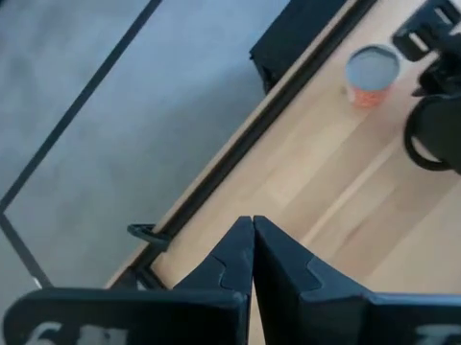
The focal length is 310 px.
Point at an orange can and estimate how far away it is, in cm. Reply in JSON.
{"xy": [374, 63], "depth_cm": 39.8}
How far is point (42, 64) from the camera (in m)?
1.916
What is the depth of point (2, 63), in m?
2.049
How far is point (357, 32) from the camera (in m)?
0.463
